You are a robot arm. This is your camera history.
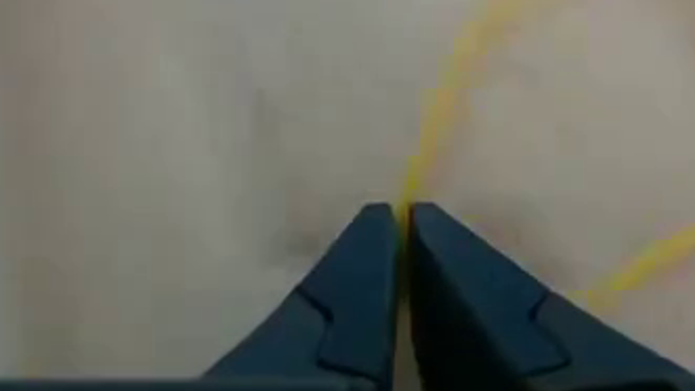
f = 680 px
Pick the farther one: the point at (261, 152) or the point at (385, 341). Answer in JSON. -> {"result": "point at (261, 152)"}
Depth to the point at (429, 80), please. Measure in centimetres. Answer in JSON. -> {"result_cm": 13.9}
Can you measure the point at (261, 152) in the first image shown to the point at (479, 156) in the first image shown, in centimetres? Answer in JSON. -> {"result_cm": 4.3}
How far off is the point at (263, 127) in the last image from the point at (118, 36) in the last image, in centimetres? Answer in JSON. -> {"result_cm": 3.6}
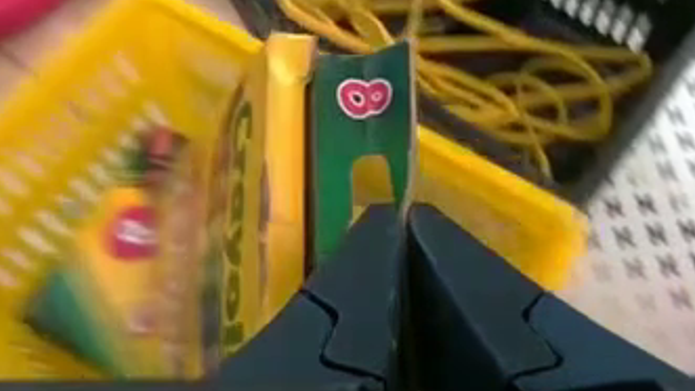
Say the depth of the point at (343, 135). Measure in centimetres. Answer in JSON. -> {"result_cm": 11.2}
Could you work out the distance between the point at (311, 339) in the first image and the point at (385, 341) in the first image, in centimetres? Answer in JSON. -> {"result_cm": 0.7}
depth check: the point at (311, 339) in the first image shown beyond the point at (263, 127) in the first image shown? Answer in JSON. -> {"result": false}
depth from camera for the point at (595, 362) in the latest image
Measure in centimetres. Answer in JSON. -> {"result_cm": 6.2}
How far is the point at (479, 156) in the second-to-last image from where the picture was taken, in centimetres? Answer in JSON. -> {"result_cm": 13.4}
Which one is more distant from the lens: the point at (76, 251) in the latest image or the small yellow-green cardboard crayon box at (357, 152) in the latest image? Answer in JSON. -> {"result": "point at (76, 251) in the latest image"}
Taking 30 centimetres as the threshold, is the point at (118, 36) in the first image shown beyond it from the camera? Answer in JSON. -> {"result": false}
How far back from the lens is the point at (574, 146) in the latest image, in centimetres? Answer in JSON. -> {"result_cm": 23.3}
